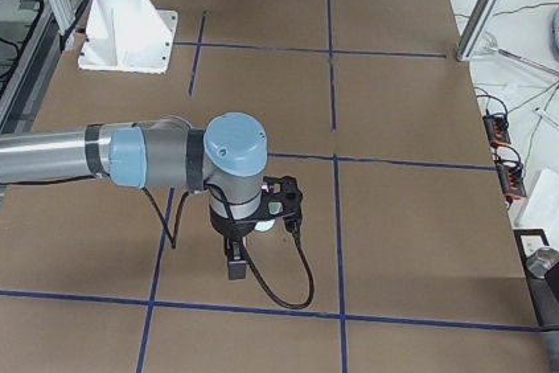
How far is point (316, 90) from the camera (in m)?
1.37
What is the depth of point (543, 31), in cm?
167.4
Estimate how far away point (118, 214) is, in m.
1.15
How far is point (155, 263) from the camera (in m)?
1.07
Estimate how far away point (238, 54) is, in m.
1.45
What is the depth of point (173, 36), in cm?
148.7
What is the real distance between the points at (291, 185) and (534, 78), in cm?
123.0
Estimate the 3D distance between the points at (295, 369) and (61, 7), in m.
1.13
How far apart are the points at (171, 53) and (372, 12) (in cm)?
66.2
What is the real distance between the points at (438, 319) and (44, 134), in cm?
83.3
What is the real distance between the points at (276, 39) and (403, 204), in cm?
65.2
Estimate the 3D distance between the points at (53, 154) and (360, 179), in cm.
75.1
